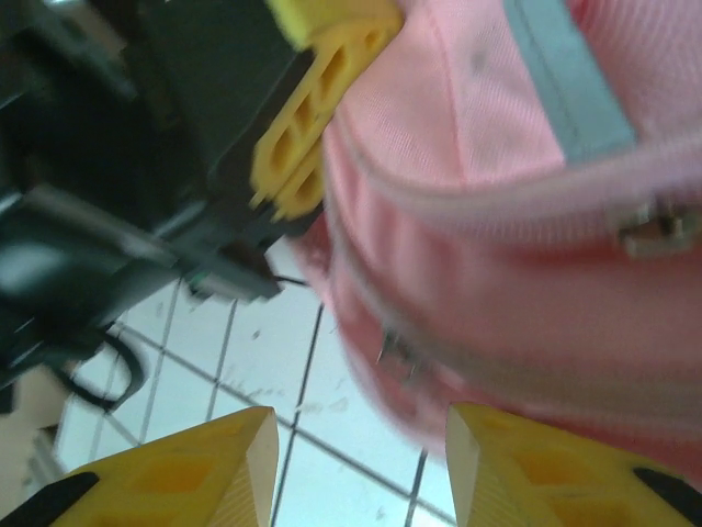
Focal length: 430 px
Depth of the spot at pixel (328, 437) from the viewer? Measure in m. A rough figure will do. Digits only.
0.28
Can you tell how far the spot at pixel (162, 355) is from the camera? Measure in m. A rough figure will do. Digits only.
0.43
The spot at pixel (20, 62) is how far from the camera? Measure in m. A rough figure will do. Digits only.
0.09
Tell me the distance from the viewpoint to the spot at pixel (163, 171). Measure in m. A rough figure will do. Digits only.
0.11
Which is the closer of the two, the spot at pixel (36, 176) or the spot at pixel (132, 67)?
spot at pixel (36, 176)
